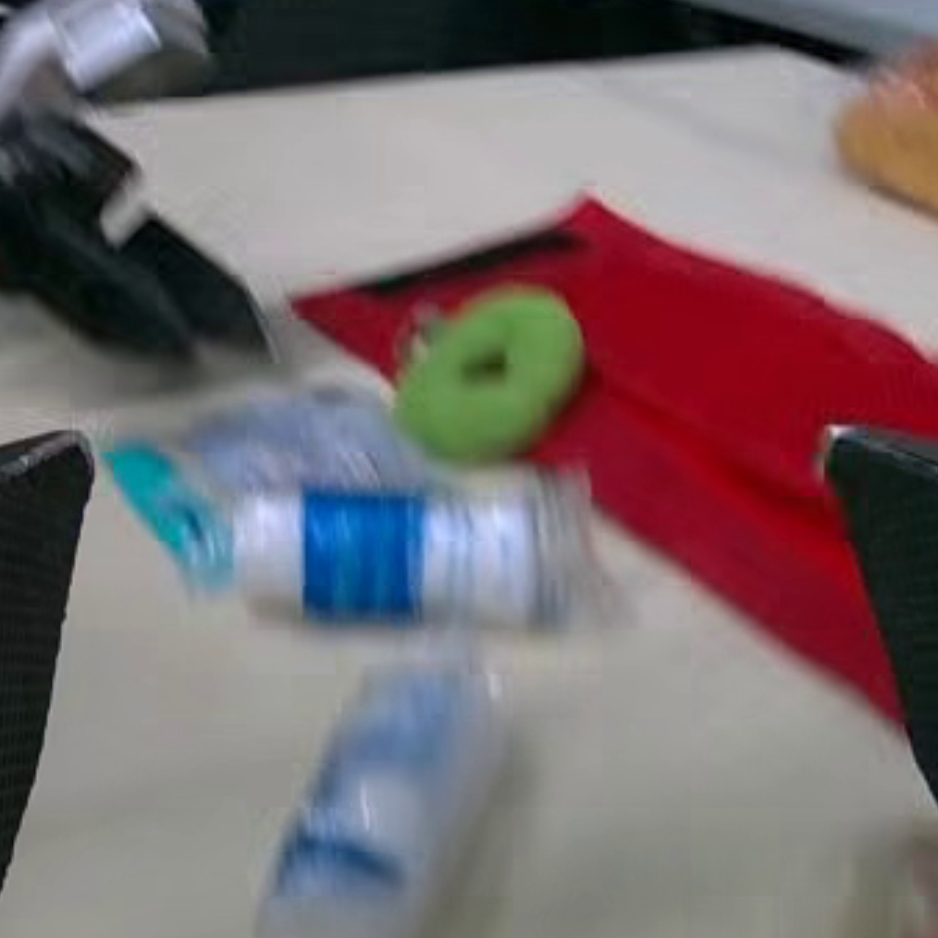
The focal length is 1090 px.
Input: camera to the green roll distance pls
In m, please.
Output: Around 0.382 m.
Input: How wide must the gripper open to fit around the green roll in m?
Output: Somewhere near 0.074 m.
